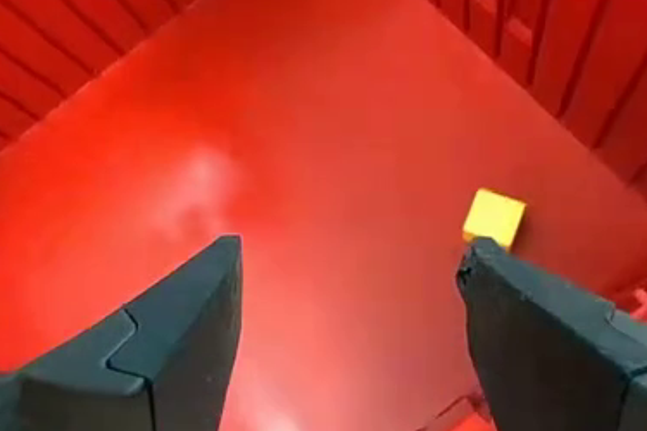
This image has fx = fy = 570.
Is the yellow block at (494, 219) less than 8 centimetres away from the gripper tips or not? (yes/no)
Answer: No
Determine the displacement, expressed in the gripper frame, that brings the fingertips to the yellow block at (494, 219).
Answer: 8.2 centimetres to the right; 6.8 centimetres down; 16.1 centimetres forward
